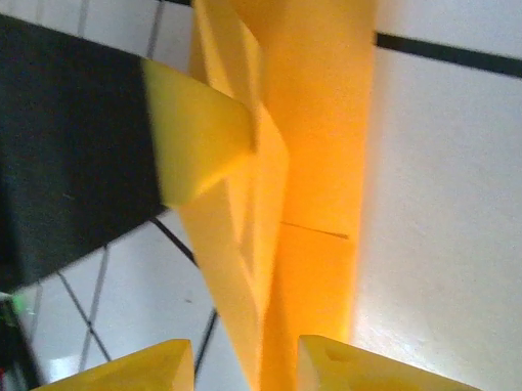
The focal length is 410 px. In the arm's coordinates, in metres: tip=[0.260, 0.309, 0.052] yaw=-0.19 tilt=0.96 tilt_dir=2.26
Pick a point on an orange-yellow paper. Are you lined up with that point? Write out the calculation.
Orange-yellow paper: at (283, 43)
Going straight down, the gripper lands at: (344, 330)
Offset right in the image ~ -0.017 m
Offset up in the image ~ 0.093 m
Image right, in the arm's axes = (cos(yaw), sin(yaw)) = (cos(-0.19), sin(-0.19)) = (0.982, -0.189)
Image up, in the arm's axes = (-sin(yaw), cos(yaw)) = (0.189, 0.982)
Move = offset right * image right + offset up * image up = -0.017 * (0.982, -0.189) + 0.093 * (0.189, 0.982) = (0.001, 0.095) m
Goal = tip + move = (0.260, 0.309) + (0.001, 0.095) = (0.261, 0.404) m
Distance to move = sqrt(0.001**2 + 0.095**2) = 0.095 m
Lined up (within 0.02 m)? 0.095 >= 0.02, so no
